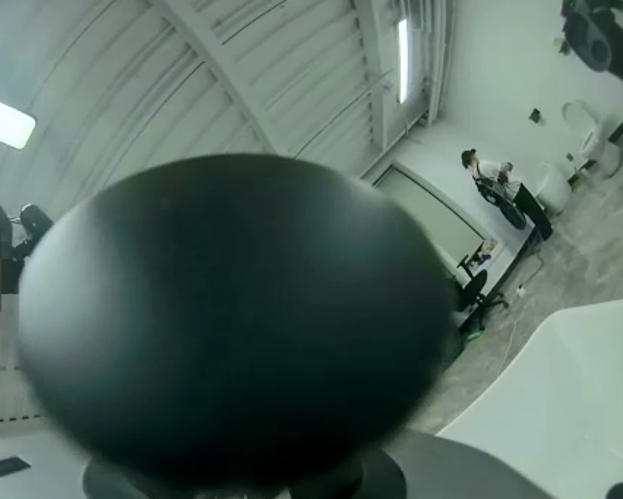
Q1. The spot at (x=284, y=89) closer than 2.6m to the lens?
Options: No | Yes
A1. Yes

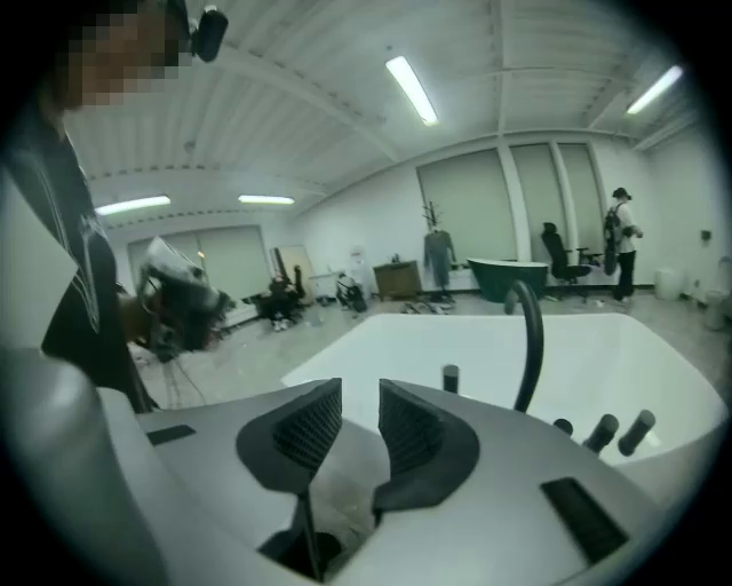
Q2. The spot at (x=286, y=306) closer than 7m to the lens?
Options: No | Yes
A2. Yes

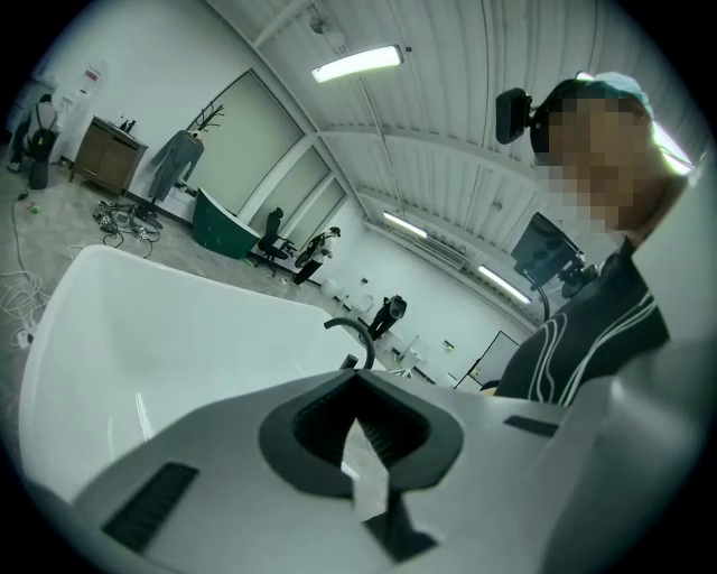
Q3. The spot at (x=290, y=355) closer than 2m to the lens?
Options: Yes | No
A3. Yes

